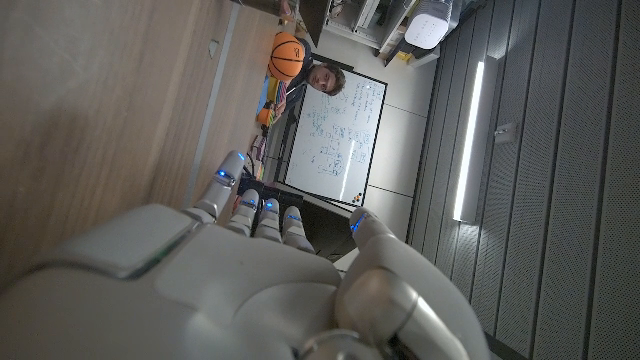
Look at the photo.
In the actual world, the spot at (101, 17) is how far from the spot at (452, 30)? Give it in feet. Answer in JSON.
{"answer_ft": 9.5}
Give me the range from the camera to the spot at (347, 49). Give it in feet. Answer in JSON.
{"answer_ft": 7.2}
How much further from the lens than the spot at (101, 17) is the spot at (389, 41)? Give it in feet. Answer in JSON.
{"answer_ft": 6.3}
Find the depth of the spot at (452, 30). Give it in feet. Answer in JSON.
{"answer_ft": 7.2}
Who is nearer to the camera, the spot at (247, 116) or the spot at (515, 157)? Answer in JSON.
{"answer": "spot at (247, 116)"}
